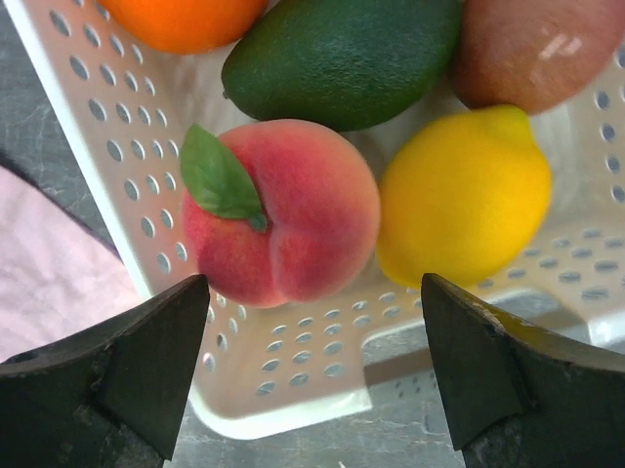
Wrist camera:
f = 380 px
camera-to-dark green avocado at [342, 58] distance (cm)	13.5
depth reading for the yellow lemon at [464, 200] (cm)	14.2
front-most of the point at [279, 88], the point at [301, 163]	point at [301, 163]
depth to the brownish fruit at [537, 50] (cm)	13.5
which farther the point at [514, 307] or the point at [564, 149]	point at [564, 149]
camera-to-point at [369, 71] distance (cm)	13.7
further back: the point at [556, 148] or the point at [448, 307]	point at [556, 148]
